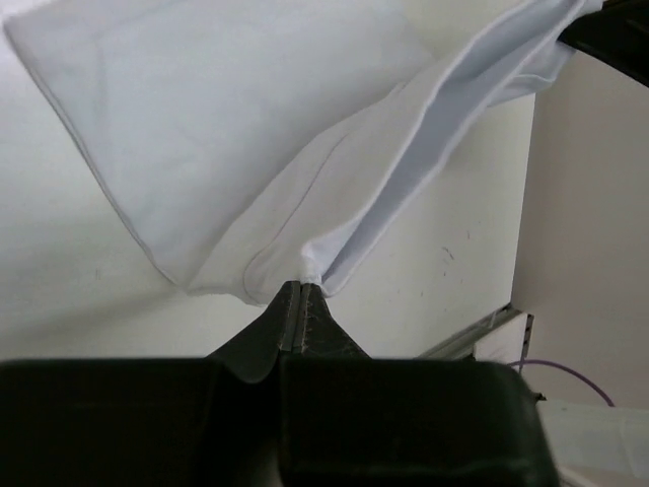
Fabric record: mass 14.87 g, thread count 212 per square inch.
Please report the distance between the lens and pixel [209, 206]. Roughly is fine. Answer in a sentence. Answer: I'd estimate 12 in.
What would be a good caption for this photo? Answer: A black robotic gripper holds the edge of a white cloth over a pale work surface.
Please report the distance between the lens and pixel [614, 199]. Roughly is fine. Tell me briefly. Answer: Somewhere near 25 in.
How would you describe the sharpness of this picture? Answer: The picture is a little soft and grainy, without much fine detail.
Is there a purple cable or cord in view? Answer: Yes, on the right.
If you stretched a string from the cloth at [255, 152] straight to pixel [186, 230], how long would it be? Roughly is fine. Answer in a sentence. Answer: I'd say 3 in.
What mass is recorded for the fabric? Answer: 14.87 g
